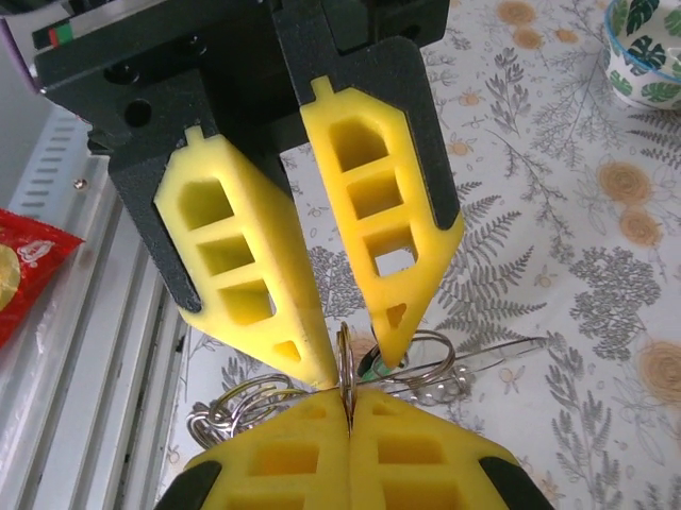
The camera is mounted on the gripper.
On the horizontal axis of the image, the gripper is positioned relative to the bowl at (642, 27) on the left.
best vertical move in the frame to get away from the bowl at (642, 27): down
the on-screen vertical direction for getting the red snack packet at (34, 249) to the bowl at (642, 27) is up
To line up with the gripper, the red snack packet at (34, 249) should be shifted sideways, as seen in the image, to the right.
